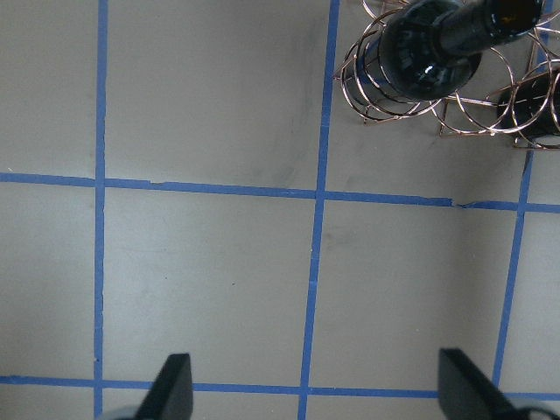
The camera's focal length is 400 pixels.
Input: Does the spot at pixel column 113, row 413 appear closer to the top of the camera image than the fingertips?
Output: No.
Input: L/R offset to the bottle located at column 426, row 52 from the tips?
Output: 80 millimetres right, approximately.
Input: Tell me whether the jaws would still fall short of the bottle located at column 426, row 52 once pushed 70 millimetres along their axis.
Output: Yes.
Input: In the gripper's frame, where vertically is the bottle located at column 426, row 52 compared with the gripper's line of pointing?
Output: Looks like 150 millimetres up.
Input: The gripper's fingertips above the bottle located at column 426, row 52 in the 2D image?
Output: No.
